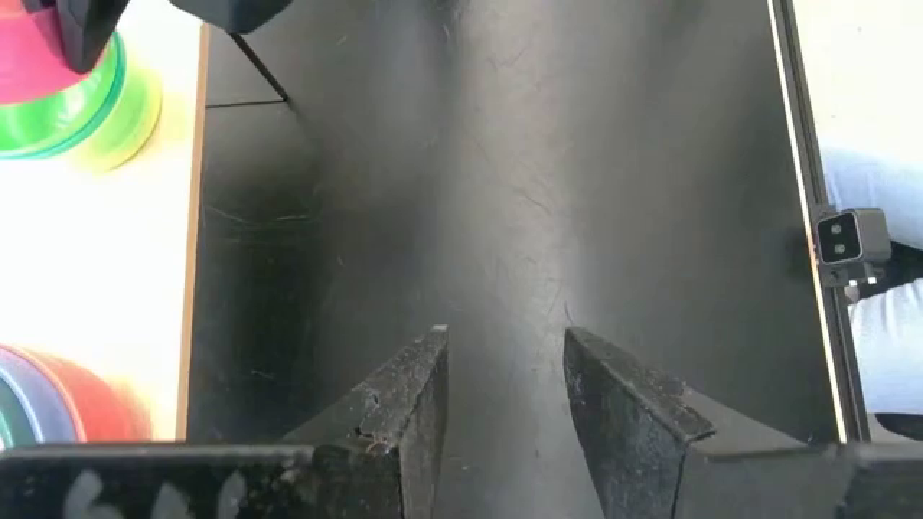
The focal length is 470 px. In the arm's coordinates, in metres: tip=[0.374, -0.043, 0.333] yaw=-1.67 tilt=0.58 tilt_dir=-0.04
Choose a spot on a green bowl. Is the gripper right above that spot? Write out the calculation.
Green bowl: pixel (43, 121)
Spot straight below the gripper: (492, 365)
Gap right in the picture ≈ -0.257 m
Gap up in the picture ≈ 0.135 m
Picture right, in the arm's axes = (cos(yaw), sin(yaw)) = (cos(-1.67), sin(-1.67)) = (-0.099, -0.995)
Picture up, in the arm's axes = (-sin(yaw), cos(yaw)) = (0.995, -0.099)
Move = gap right × picture right + gap up × picture up = -0.257 × (-0.099, -0.995) + 0.135 × (0.995, -0.099) = (0.160, 0.242) m
Target = tip + move = (0.374, -0.043) + (0.160, 0.242) = (0.534, 0.199) m
Distance to move = √(0.160² + 0.242²) = 0.290 m
Lined up (within 0.02 m)? 0.290 ≥ 0.02, so no
